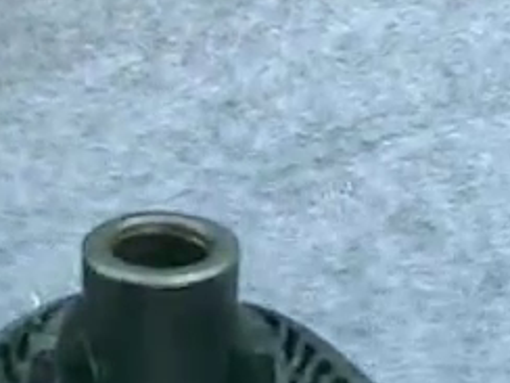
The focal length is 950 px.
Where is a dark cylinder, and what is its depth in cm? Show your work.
Location: (151, 327)
Opposite edges: (88, 367), (225, 377)
Span in pixels = √((225 − 88)² + (377 − 367)²) = 137 px
True span ≈ 1.6 cm
Depth = focal length × true span / span in pixels = 950 × 1.6 / 137 = 11.1 cm
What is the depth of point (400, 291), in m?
0.200
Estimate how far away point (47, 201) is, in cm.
22.1
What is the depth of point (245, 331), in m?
0.116
